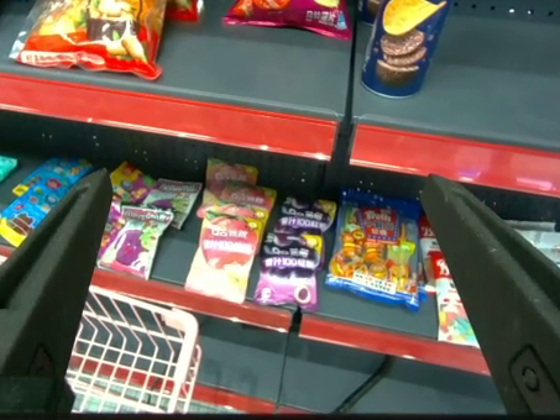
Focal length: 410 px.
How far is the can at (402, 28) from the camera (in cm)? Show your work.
Actual size ≈ 6.1 cm
Endpoints: (376, 19), (437, 41)
Size in the image = √((437 − 376)² + (41 − 19)²) = 65 px
Distance = focal length × actual size ÷ size in the image = 410 × 6.1 ÷ 65 = 38.5 cm
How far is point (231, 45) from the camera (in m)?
0.507
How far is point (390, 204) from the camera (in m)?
0.820
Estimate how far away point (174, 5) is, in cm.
54.7
